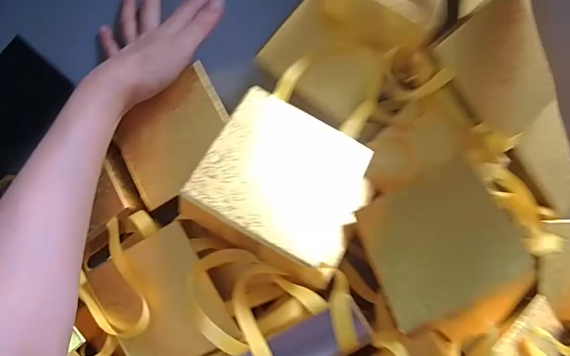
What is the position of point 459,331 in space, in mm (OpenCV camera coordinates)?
(129, 114, 292)

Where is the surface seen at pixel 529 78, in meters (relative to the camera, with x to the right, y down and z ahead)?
(0.193, -0.077, 0.302)

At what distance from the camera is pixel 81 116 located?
0.871ft

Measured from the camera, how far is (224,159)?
261 mm

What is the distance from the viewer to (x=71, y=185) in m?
0.246

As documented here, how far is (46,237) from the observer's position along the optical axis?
0.218 meters

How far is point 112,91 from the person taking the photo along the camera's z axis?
28.6 centimetres

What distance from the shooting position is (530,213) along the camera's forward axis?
312 mm

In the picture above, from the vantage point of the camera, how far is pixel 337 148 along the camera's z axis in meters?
0.284

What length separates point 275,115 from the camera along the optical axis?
0.915 feet

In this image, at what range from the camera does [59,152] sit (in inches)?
9.67
